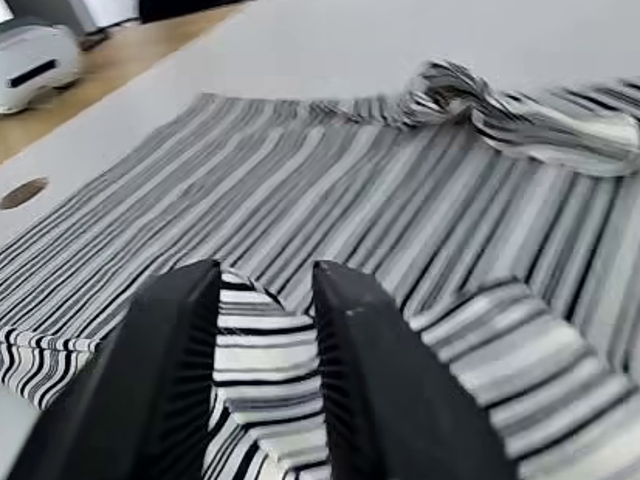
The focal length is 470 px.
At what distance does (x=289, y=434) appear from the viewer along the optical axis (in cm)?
16.1

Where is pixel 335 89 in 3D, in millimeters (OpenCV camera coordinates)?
(13, -129, 407)

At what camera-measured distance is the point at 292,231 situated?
264 millimetres

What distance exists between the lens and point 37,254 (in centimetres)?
31.6

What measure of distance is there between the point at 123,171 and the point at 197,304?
354 millimetres

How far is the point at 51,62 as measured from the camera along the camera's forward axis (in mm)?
648

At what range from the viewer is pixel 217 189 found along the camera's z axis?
32.5cm

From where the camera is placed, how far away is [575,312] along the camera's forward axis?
18.0cm

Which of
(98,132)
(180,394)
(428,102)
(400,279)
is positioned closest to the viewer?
(180,394)

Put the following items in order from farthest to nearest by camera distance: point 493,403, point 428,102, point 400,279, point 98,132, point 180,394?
1. point 98,132
2. point 428,102
3. point 400,279
4. point 493,403
5. point 180,394

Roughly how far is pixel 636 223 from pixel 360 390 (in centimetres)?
19.2

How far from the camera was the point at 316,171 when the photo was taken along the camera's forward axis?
30.9cm

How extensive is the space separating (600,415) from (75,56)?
75.5cm

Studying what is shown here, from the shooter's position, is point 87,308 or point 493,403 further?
point 87,308

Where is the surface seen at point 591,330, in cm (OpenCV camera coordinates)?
(9.5, 3.2, 17.3)

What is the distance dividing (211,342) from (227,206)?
0.231 m

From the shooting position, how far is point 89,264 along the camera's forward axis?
29.1 cm

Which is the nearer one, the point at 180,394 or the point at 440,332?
the point at 180,394

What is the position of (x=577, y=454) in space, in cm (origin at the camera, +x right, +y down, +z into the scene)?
(7.4, 6.2, 14.1)

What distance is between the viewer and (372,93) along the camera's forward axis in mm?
381

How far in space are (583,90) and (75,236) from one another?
341mm

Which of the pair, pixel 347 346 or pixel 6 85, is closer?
pixel 347 346

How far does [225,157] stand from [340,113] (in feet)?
0.311
